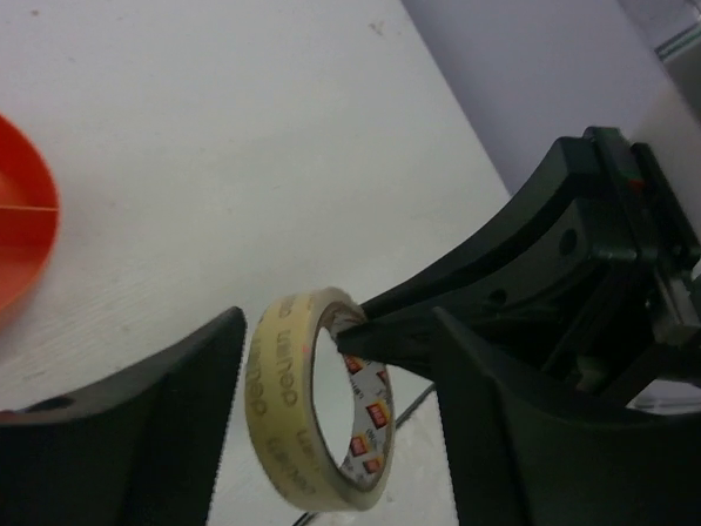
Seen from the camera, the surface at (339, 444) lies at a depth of 431 millimeters.
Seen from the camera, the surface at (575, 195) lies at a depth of 140 millimeters.
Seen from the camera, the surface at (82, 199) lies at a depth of 368 millimeters.
